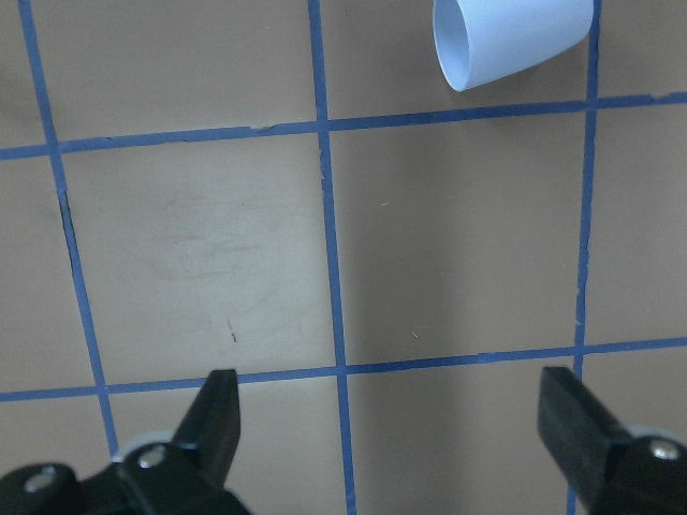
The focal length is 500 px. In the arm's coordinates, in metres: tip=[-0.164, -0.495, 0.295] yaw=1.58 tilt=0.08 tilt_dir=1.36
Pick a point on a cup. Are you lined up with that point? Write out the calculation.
Cup: at (487, 40)
Where the gripper would land: (345, 222)
Error right in the picture: about 0.101 m
Error up in the picture: about 0.143 m
Picture right, in the arm's axes = (cos(yaw), sin(yaw)) = (cos(1.58), sin(1.58)) = (-0.009, 1.000)
Picture up, in the arm's axes = (-sin(yaw), cos(yaw)) = (-1.000, -0.009)
Move = error right * picture right + error up * picture up = 0.101 * (-0.009, 1.000) + 0.143 * (-1.000, -0.009) = (-0.144, 0.100) m
New position = tip + move = (-0.164, -0.495) + (-0.144, 0.100) = (-0.308, -0.395) m
Distance to move = sqrt((-0.144)^2 + 0.100^2) = 0.175 m
Lined up (within 0.02 m)? 0.175 >= 0.02, so no
